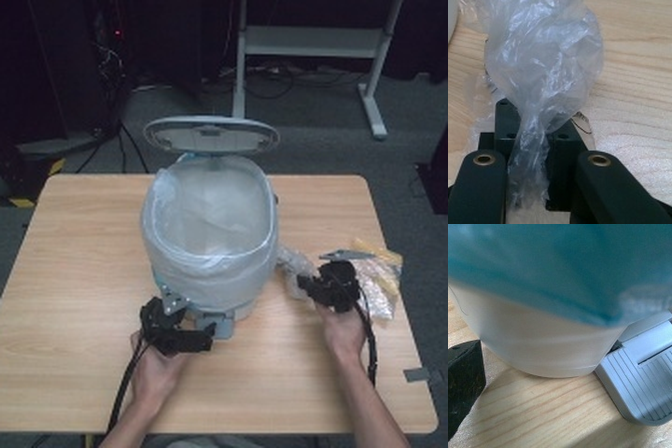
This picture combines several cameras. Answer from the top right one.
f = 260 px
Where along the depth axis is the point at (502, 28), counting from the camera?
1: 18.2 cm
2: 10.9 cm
2
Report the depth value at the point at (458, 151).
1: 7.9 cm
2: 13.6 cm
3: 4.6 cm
2
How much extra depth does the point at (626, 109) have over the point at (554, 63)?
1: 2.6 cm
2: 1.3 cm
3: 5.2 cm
3
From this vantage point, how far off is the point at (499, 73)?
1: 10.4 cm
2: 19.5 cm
1
